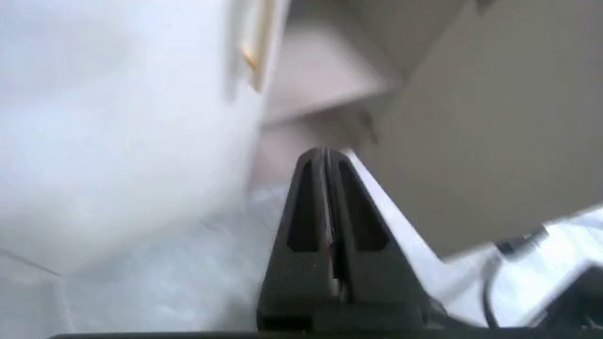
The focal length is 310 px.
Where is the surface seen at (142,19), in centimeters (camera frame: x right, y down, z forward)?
(-12.7, -12.3, 24.7)

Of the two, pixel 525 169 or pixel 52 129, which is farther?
pixel 525 169

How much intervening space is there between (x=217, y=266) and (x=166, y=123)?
0.498 metres

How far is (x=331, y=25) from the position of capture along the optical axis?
0.689 meters

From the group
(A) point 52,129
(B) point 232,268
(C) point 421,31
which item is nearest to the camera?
(A) point 52,129

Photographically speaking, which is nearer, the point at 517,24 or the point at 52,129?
the point at 52,129

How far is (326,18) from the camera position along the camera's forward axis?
27.53 inches

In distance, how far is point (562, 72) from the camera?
471 mm

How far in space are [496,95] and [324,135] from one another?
436 millimetres

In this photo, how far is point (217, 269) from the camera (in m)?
0.777

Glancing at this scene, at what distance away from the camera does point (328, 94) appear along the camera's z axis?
0.594 m

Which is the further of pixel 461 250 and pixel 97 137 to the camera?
pixel 461 250

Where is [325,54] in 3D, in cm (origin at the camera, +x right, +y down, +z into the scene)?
(5.2, -24.5, 63.9)

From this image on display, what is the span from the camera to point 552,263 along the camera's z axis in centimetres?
110.2

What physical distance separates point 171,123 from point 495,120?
0.565 metres

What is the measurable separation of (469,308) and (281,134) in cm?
76.3

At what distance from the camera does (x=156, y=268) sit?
74.2cm

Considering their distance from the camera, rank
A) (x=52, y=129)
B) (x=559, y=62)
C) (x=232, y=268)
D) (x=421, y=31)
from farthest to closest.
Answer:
(x=232, y=268)
(x=421, y=31)
(x=559, y=62)
(x=52, y=129)

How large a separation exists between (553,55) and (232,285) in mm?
782

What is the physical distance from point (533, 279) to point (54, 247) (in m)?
1.339

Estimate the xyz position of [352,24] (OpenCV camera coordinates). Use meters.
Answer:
(0.121, -0.344, 0.712)

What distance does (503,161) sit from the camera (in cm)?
60.9

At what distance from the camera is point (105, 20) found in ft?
0.761
